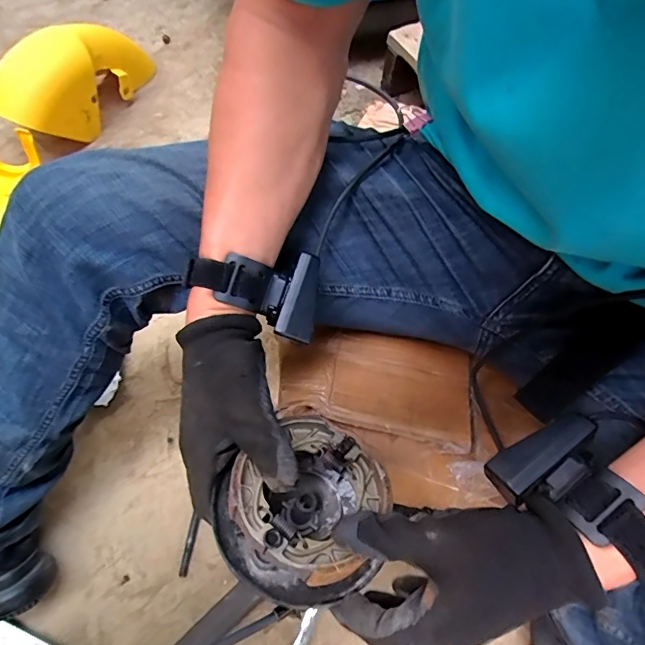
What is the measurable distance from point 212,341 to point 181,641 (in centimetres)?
40.3

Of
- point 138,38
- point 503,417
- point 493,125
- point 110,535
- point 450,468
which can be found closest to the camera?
point 493,125

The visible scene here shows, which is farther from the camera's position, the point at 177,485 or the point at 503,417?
the point at 177,485

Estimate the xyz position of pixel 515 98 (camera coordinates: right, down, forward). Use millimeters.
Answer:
(97, -111, 232)

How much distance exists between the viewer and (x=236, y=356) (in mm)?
310

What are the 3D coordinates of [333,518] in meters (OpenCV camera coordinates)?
(0.008, 0.142, 0.323)

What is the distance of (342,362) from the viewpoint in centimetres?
44.9

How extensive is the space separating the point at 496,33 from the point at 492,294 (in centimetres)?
19.0

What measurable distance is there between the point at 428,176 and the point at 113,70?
77.8 cm

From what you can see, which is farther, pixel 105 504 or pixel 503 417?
pixel 105 504

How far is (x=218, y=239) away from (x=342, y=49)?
0.164 m

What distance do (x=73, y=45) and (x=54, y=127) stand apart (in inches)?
5.63

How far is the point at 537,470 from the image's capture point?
279 mm

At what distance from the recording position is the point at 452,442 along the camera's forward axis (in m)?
0.412

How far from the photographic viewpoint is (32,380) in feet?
1.375

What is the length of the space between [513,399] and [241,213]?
33.5 centimetres

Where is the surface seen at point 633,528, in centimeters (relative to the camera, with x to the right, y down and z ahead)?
(15.3, 10.2, 22.1)

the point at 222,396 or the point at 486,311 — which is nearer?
the point at 222,396

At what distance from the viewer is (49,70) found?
0.769 metres

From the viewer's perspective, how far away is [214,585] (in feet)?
1.783

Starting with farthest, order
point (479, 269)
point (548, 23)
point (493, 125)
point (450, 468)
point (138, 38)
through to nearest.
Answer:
point (138, 38), point (450, 468), point (479, 269), point (493, 125), point (548, 23)

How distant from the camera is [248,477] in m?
0.300

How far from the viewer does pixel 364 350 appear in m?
0.461
